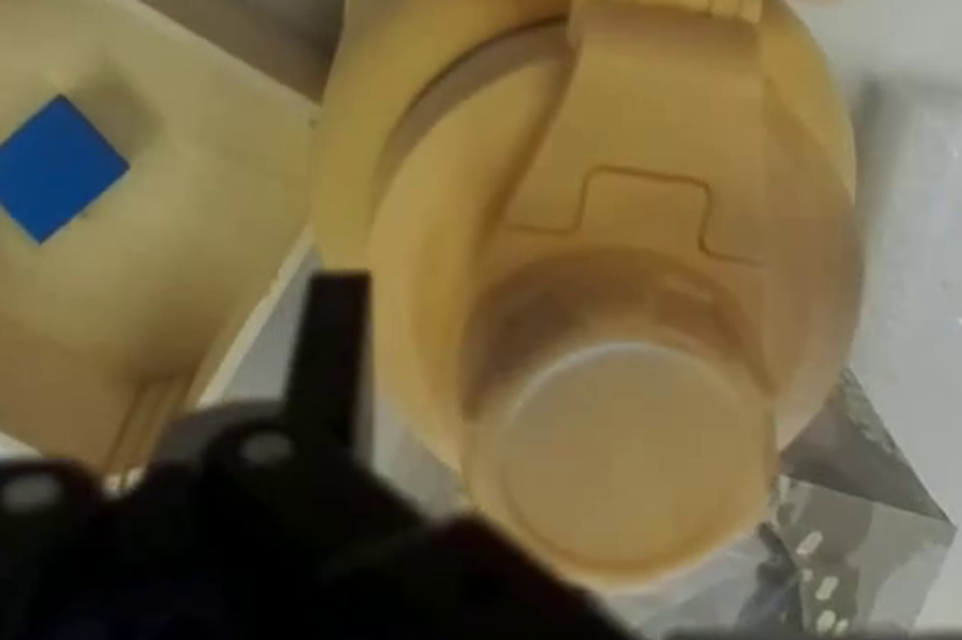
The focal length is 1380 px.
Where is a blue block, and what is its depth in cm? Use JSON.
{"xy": [51, 169], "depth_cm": 39.1}
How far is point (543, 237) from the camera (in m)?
0.194
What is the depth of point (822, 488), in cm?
30.9
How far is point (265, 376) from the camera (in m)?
0.434
